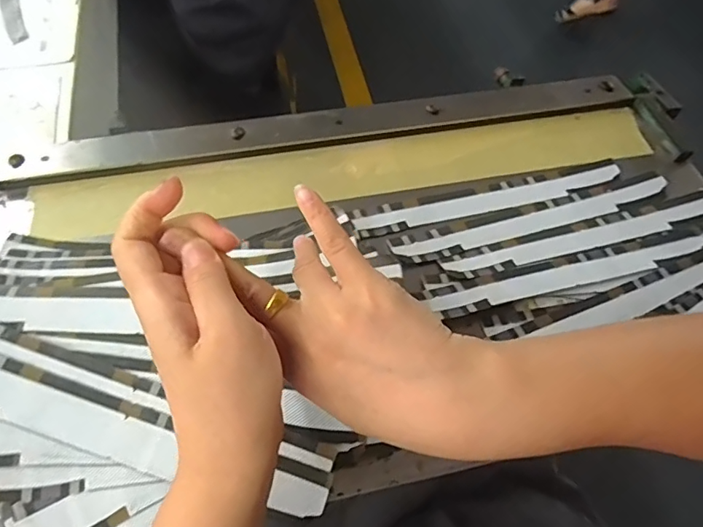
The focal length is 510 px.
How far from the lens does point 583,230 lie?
0.44 meters

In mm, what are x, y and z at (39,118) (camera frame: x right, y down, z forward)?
(-369, -172, 580)

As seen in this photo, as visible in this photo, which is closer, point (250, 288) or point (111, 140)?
point (250, 288)

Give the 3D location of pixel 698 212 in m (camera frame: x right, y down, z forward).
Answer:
(0.292, -0.044, 0.463)

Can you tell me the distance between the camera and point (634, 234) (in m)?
0.45

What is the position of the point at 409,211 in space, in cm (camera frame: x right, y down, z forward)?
(4.8, -4.4, 43.6)

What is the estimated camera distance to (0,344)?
0.31 meters

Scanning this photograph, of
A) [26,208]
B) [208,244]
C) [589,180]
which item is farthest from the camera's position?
[589,180]

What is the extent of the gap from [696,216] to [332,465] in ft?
1.22

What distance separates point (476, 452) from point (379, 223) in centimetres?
22.7

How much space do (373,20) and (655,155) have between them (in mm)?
1731

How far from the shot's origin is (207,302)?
209 mm

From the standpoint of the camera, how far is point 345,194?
1.433ft

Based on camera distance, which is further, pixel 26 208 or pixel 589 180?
pixel 589 180

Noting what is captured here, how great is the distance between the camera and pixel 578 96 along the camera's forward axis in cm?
51.8

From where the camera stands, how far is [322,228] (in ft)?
0.82

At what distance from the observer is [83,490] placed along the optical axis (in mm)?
293

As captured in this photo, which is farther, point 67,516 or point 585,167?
point 585,167

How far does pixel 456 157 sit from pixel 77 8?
57.3cm

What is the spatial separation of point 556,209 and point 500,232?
0.06 m

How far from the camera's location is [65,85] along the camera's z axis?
605 mm

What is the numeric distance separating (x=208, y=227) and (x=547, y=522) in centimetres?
42.2

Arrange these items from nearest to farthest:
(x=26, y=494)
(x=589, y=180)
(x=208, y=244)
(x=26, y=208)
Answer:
(x=208, y=244) < (x=26, y=494) < (x=26, y=208) < (x=589, y=180)
